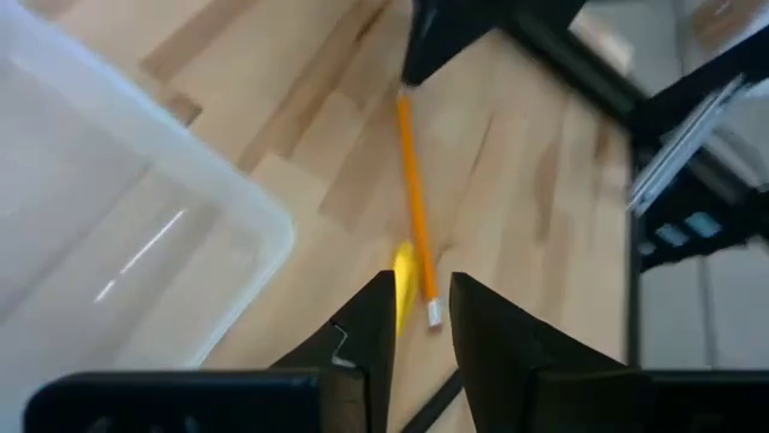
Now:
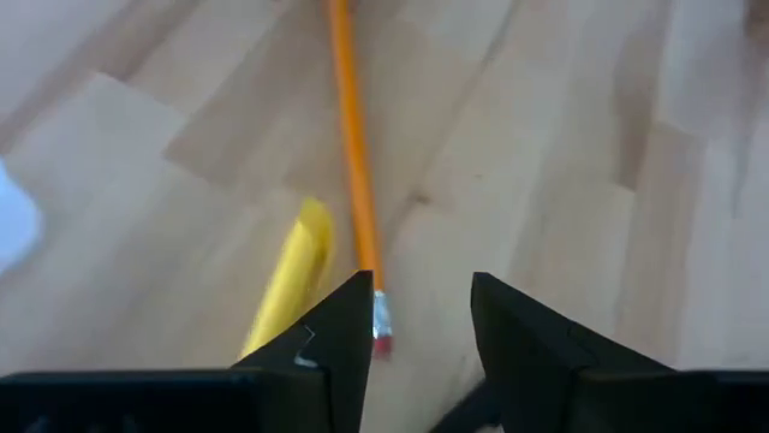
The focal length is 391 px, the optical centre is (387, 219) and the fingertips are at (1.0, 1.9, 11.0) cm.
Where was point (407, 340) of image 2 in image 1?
[446, 327]
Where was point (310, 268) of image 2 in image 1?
[408, 283]
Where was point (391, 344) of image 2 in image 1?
[441, 329]
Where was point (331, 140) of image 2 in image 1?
[404, 205]
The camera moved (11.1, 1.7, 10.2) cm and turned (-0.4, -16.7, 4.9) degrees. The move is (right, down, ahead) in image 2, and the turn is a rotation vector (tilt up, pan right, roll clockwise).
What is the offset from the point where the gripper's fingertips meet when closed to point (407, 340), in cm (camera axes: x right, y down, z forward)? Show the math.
In image 1: (446, 327)
Lens distortion: small
Corrected for the turn = (446, 327) rotated by (0.4, 16.7, -4.9) degrees = (582, 323)
Shift in x = 582 - 407 = 175 px
Pixels from centre = 582 - 387 = 195 px
Depth = (focal length * move right - pixels from centre * move ahead) / shift = (391 * 11.1 - 195 * 10.2) / 175 = (4340.1 - 1989) / 175 = 2351.1 / 175 = 13.4 cm
Right of the camera = (x - centre x) * depth / focal length = (407 - 387) * 13.4 / 391 = 0.7 cm
Down from the camera = (y - centre y) * depth / focal length = (340 - 219) * 13.4 / 391 = 4.1 cm
Offset = (right, down, depth) - fingertips = (0.7, 4.1, 13.4) - (1.0, 1.9, 11.0) = (-0.3, 2.2, 2.4) cm
Would the fingertips close on that exact spot? no
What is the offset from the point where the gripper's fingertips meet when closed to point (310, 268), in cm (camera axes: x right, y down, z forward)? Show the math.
In image 1: (408, 283)
Lens distortion: small
Corrected for the turn = (408, 283) rotated by (0.4, 16.7, -4.9) degrees = (533, 277)
Shift in x = 533 - 310 = 223 px
Pixels from centre = 533 - 387 = 146 px
Depth = (focal length * move right - pixels from centre * move ahead) / shift = (391 * 11.1 - 146 * 10.2) / 223 = (4340.1 - 1489.2) / 223 = 2850.9 / 223 = 12.8 cm
Right of the camera = (x - centre x) * depth / focal length = (310 - 387) * 12.8 / 391 = -2.5 cm
Down from the camera = (y - centre y) * depth / focal length = (268 - 219) * 12.8 / 391 = 1.6 cm
Offset = (right, down, depth) - fingertips = (-2.5, 1.6, 12.8) - (1.0, 1.9, 11.0) = (-3.5, -0.3, 1.8) cm
Would the fingertips close on that exact spot? no
